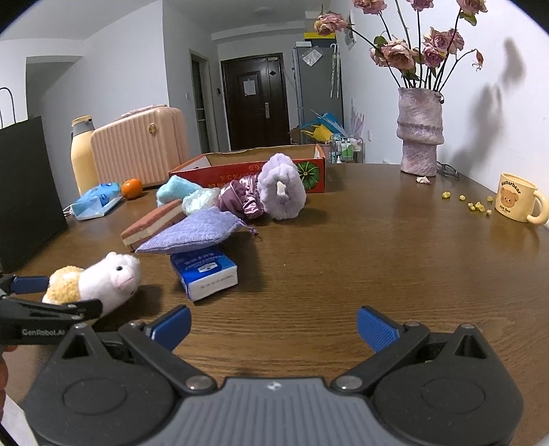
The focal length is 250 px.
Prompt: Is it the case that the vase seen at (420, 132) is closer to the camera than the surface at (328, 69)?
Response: yes

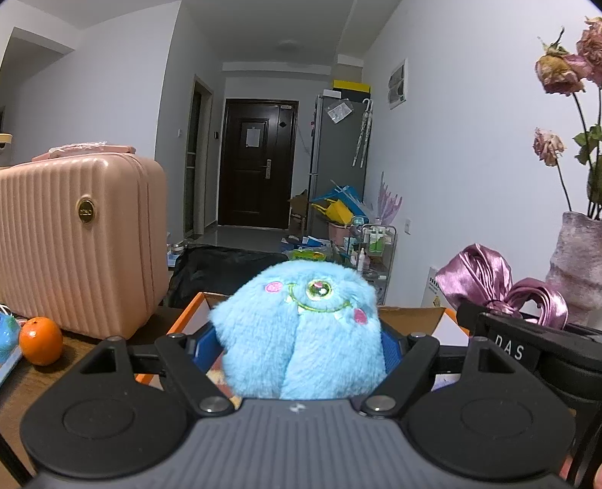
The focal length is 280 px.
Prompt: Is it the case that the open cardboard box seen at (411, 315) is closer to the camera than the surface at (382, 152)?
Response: yes

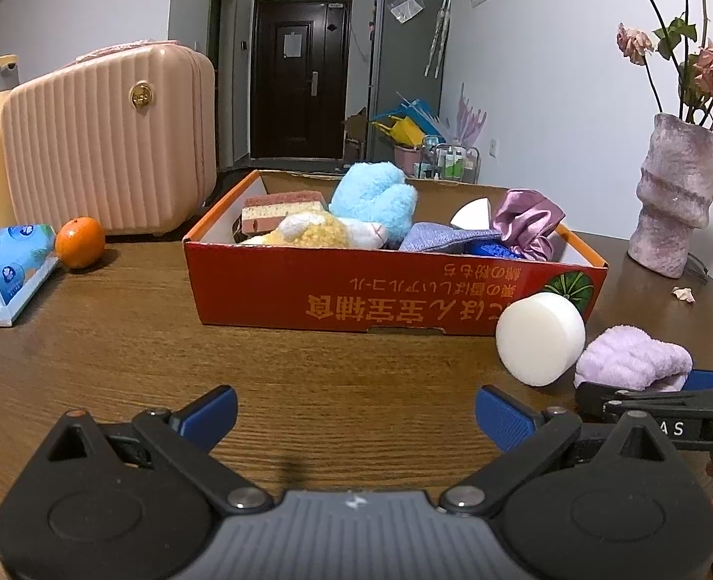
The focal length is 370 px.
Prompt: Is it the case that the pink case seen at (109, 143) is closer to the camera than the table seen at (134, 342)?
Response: no

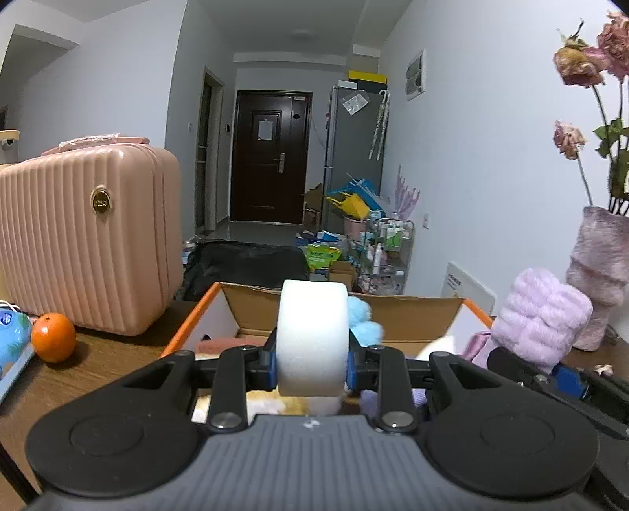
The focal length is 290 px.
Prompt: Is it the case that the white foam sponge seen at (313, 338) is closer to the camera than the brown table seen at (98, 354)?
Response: yes

